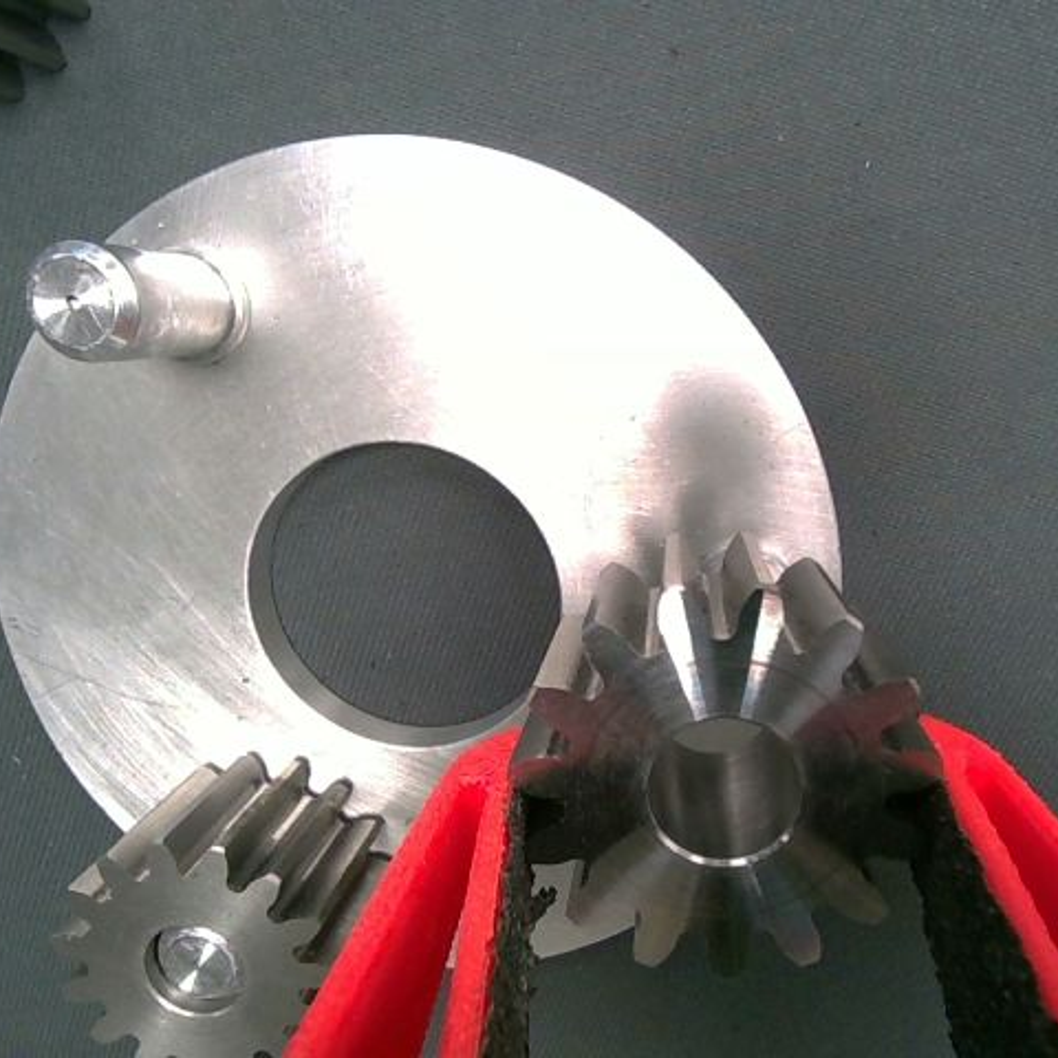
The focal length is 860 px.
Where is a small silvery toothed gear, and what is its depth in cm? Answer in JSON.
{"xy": [726, 748], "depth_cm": 8.7}
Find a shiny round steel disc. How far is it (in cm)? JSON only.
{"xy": [455, 298], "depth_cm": 12.5}
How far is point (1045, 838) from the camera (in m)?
0.075
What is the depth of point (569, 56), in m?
0.123
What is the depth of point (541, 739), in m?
0.083
